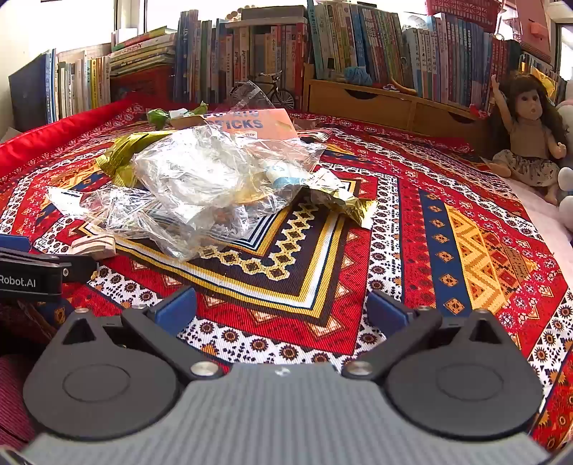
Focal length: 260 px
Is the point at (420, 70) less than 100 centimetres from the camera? Yes
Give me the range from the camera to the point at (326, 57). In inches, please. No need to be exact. 21 inches
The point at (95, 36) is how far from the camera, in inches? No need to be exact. 23 inches
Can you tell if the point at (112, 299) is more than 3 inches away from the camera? Yes
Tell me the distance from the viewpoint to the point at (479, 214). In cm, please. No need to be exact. 24 centimetres
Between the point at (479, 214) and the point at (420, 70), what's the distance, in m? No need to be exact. 0.40 metres
